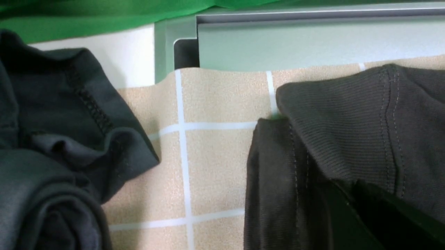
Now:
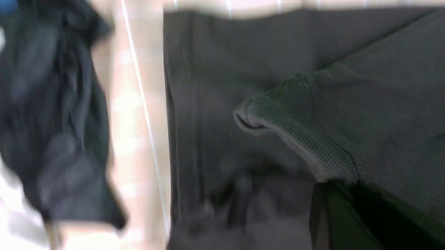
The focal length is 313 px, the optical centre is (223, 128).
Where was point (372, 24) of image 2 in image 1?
out of view
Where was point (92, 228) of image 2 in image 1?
out of view
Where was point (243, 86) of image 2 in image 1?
out of view
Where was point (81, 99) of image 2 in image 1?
out of view
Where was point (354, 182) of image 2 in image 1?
on the gripper
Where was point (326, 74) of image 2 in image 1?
out of view
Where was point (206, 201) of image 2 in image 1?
out of view
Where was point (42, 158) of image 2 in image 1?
out of view
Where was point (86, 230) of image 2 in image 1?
out of view
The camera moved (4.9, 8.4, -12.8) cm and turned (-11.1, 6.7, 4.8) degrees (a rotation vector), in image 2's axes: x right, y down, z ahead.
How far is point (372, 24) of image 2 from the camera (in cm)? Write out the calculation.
Match in image 1: out of view, so can't triangulate
Depth ~ 30.9 cm
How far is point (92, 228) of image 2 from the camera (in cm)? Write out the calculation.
Match in image 1: out of view, so can't triangulate
Depth ~ 26.4 cm
